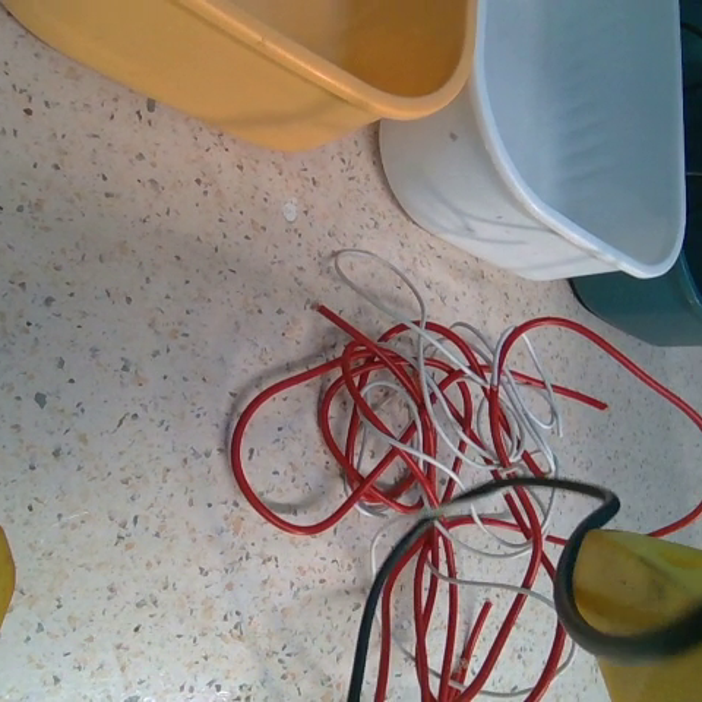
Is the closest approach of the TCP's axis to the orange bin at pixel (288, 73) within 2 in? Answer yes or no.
no
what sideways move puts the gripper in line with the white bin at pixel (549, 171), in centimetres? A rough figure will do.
right 15 cm
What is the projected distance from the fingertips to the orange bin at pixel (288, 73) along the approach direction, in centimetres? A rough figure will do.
10 cm
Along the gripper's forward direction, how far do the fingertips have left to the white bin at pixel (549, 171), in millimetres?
275 mm
